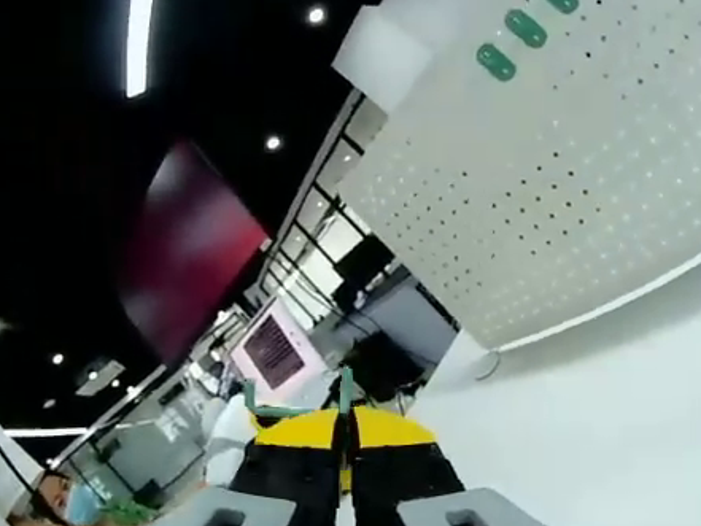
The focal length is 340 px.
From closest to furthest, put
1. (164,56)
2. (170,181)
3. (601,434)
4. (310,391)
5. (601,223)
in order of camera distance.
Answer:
(601,434) < (601,223) < (170,181) < (310,391) < (164,56)

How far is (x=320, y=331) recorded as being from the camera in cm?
546.7

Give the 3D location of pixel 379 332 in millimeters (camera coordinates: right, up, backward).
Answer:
(229, -560, -2647)

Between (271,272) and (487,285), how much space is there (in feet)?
21.002

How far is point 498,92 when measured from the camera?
291 mm

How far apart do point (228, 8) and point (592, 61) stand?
2758mm

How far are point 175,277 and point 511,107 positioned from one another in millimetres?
791

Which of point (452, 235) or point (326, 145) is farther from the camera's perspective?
point (326, 145)

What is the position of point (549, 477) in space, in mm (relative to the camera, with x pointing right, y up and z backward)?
(184, -200, -224)

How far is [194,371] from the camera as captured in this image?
5.360 m

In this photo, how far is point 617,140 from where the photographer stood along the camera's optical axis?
235 mm

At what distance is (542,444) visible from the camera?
0.880 feet

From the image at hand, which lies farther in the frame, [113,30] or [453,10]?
[453,10]

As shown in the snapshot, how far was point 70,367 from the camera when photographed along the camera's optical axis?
3.735 metres

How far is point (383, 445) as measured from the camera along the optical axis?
81 mm

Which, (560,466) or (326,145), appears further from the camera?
(326,145)

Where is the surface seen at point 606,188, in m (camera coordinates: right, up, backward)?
(0.266, 0.075, -0.269)

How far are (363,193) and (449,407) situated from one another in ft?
1.196

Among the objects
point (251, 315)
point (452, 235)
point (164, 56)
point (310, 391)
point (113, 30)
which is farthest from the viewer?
point (164, 56)

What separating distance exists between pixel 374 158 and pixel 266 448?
421mm

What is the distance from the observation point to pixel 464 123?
33.6 cm

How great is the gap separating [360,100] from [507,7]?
12.749 ft

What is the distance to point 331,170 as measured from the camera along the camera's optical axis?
4.623 meters
